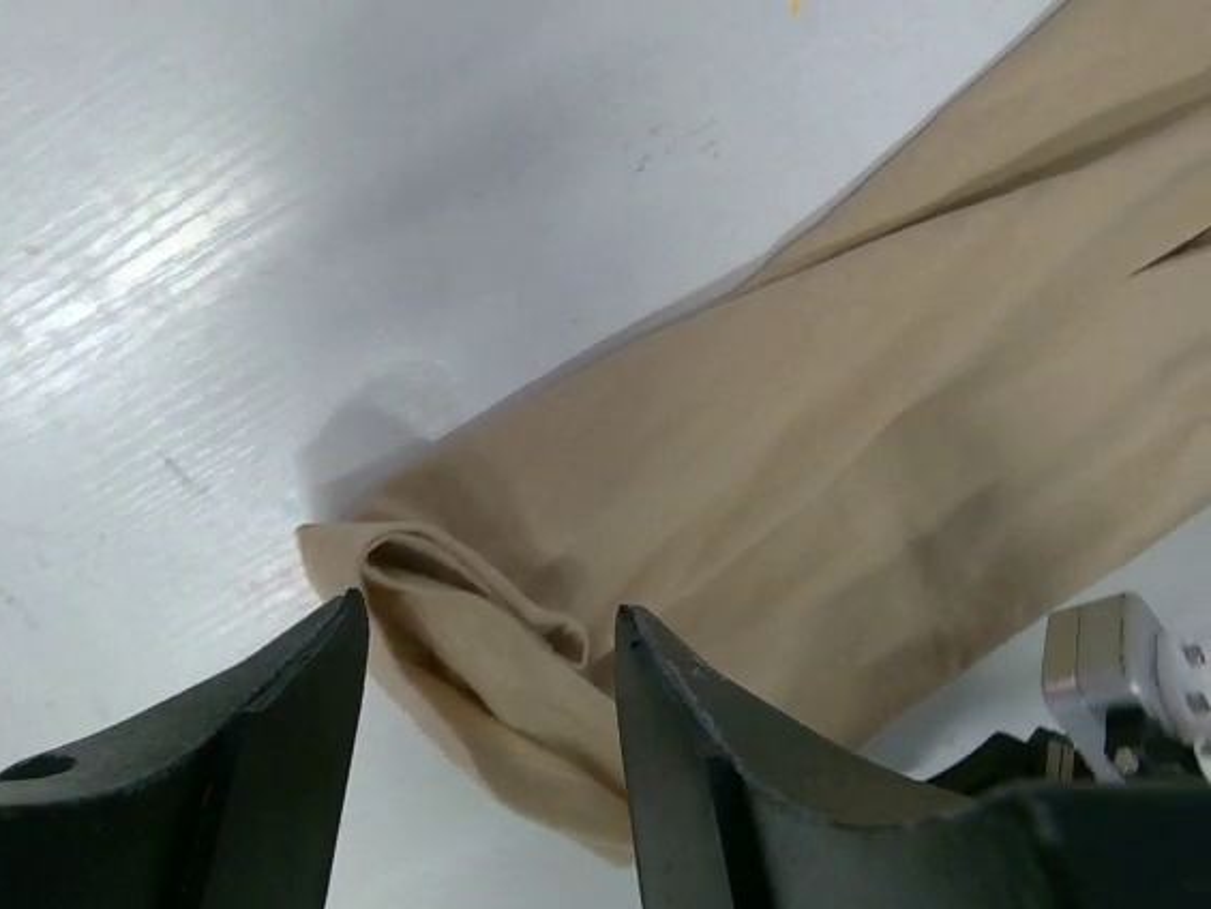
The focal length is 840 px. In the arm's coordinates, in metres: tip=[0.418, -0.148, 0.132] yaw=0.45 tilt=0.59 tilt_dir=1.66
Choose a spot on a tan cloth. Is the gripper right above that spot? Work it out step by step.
Tan cloth: pixel (851, 472)
Spot straight below the gripper: (418, 451)
Gap right in the picture ≈ 0.151 m
Gap up in the picture ≈ -0.014 m
Picture right, in the arm's axes = (cos(yaw), sin(yaw)) = (cos(0.45), sin(0.45)) = (0.900, 0.435)
Picture up, in the arm's axes = (-sin(yaw), cos(yaw)) = (-0.435, 0.900)
Move = gap right · picture right + gap up · picture up = 0.151 · (0.900, 0.435) + (-0.014) · (-0.435, 0.900) = (0.142, 0.053) m
New position = tip + move = (0.418, -0.148) + (0.142, 0.053) = (0.560, -0.095) m
Length of the move = √(0.142² + 0.053²) = 0.152 m
Lined up (within 0.02 m)? 0.152 ≥ 0.02, so no
